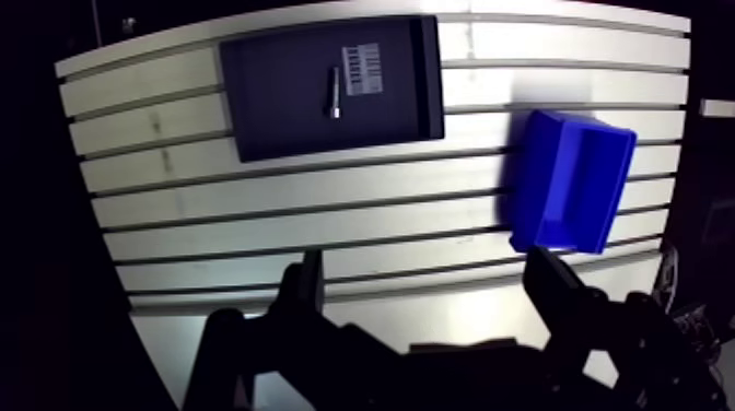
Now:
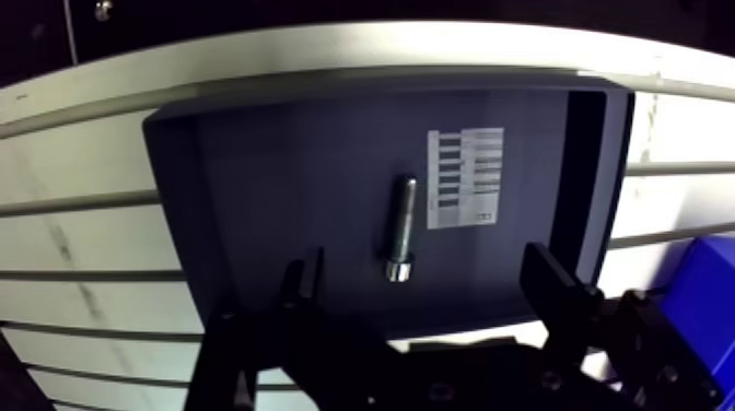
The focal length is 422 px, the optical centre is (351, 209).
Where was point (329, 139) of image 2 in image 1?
[298, 53]
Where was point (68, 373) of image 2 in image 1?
[136, 227]
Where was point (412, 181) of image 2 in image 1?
[336, 69]
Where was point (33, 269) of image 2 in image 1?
[132, 143]
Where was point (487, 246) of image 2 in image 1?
[380, 104]
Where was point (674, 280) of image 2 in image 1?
[525, 140]
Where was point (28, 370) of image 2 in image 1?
[105, 233]
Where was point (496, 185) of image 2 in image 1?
[378, 71]
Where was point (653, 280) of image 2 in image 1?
[507, 138]
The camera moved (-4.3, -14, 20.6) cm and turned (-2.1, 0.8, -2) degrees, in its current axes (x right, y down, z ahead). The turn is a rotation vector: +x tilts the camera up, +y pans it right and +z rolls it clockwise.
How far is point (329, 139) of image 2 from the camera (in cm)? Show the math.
Match in image 1: (298, 53)
Lens distortion: too large to triangulate
Depth ≈ 18.2 cm
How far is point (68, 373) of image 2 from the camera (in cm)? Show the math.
Match in image 1: (136, 227)
Lens distortion: too large to triangulate
Depth ≈ 27.1 cm
